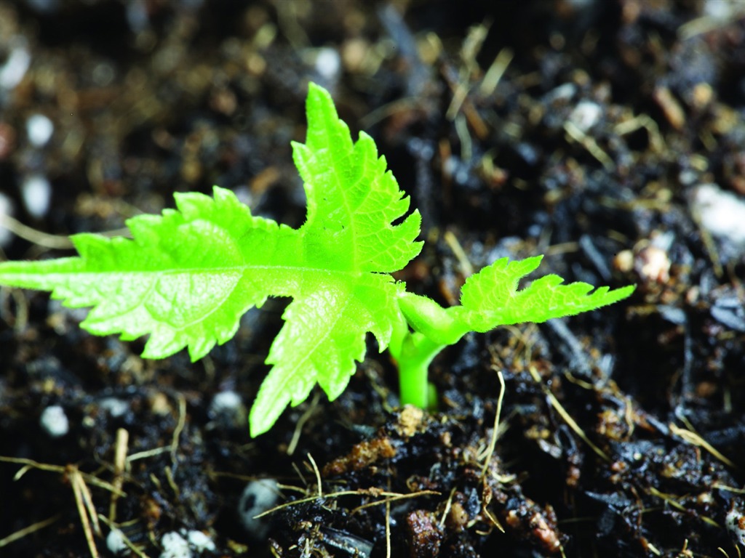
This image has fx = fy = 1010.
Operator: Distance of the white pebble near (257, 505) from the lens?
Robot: Roughly 7.8 cm.
